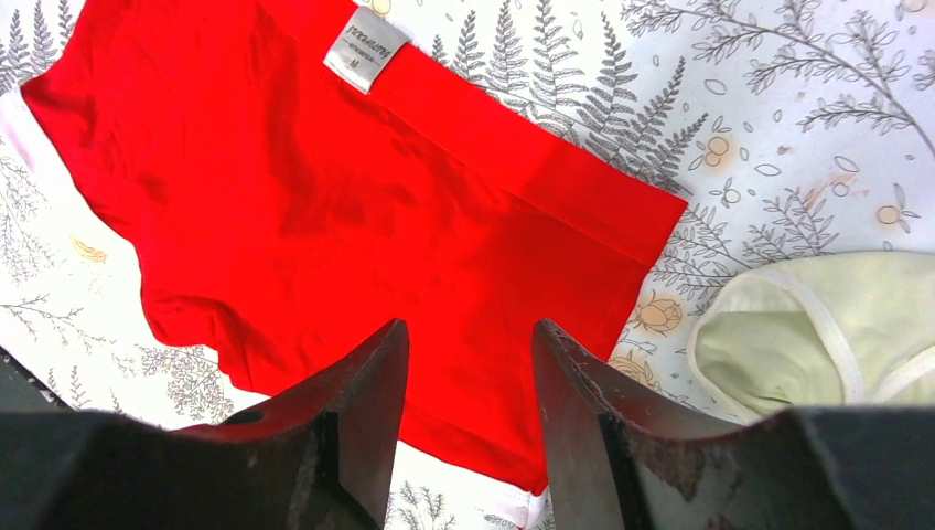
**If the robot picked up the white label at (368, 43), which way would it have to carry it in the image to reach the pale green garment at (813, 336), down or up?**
down

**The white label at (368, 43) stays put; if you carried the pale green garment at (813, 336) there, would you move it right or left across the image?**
left

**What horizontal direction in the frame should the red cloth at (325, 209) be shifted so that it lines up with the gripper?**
right

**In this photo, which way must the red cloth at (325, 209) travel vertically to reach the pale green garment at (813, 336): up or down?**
down

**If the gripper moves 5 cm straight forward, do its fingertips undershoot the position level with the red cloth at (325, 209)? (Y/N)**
Y

